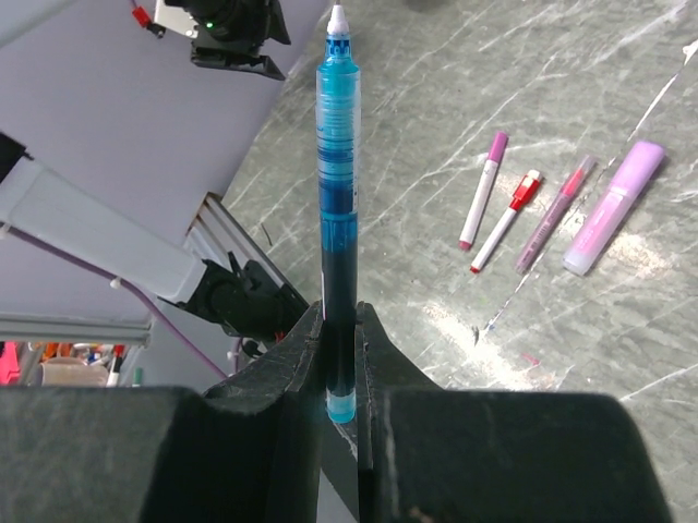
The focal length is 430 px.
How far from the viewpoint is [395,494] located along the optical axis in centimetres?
2.9

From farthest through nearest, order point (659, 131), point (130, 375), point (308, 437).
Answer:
point (130, 375), point (659, 131), point (308, 437)

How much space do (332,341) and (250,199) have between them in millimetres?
607

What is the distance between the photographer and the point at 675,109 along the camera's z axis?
13.66 inches

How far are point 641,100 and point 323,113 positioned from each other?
0.385 meters

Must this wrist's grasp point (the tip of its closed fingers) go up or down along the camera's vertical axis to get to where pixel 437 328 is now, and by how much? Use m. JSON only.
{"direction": "down", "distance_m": 0.053}

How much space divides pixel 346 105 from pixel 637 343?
343mm

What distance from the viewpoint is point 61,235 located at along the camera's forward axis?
375 mm

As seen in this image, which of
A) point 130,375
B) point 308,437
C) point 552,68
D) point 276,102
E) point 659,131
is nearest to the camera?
point 308,437

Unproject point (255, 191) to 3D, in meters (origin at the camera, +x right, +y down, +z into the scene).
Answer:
(-0.162, -0.109, 0.685)

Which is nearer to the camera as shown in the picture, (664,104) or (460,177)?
(664,104)

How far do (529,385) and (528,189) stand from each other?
178 millimetres

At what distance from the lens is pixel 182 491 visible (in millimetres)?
32

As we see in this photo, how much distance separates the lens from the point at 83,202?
0.387 m

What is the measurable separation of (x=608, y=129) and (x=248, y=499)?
42.7 cm

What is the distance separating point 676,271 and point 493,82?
10.16 inches

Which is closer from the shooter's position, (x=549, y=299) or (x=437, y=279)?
(x=549, y=299)

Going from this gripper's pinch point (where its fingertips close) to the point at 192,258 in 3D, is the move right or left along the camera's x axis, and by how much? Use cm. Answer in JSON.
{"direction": "left", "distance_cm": 17.5}

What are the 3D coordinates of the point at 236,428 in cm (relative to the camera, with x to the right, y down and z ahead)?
(-1.2, 1.7, 4.3)

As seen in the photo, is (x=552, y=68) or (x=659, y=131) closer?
(x=659, y=131)

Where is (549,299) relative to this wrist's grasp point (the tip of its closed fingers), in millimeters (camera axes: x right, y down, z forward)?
(176, 17, 230)

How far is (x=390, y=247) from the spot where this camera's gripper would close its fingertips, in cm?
35.3

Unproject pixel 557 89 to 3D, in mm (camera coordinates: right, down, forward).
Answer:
(194, -164, 411)

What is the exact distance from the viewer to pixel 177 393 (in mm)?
34

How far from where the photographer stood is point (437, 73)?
0.505 meters

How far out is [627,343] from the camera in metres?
0.336

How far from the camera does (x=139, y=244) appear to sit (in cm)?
42.6
